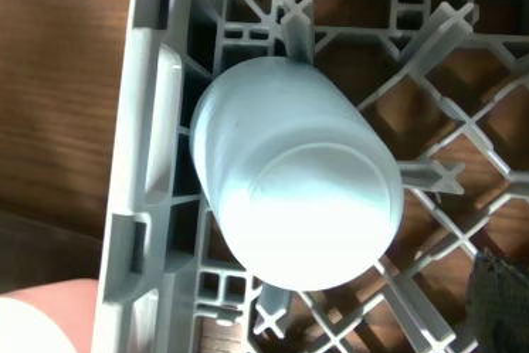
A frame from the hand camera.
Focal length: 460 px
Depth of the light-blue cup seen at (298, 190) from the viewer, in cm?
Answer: Close to 14cm.
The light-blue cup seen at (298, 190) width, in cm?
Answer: About 6cm, judging by the image.
